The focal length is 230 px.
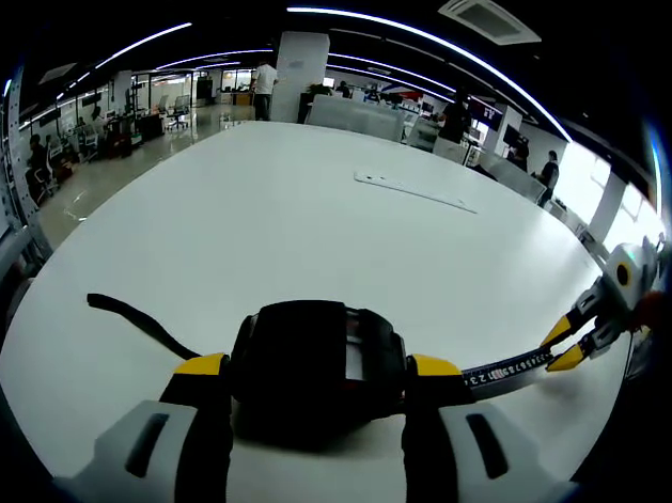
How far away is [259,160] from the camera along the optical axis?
42.8cm

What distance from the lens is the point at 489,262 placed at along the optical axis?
299 mm

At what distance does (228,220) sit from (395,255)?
0.21m

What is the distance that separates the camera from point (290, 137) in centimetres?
63.8

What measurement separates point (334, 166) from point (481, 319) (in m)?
0.41

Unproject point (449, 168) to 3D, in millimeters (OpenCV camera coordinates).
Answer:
(452, -329, 764)

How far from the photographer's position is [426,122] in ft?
7.64

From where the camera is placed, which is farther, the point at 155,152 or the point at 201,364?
the point at 155,152

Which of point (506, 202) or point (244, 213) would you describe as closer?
point (244, 213)

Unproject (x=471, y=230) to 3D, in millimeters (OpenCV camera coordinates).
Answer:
(259, -40, 370)

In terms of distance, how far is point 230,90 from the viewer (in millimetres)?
4394

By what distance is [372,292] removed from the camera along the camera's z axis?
211 millimetres

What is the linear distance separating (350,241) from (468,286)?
0.16 m

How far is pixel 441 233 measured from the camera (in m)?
0.33

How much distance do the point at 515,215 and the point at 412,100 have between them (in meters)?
5.93

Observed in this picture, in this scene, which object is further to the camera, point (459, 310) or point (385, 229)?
point (385, 229)

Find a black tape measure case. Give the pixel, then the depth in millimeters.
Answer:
(315, 368), 70 millimeters

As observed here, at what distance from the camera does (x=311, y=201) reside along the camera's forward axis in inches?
12.82
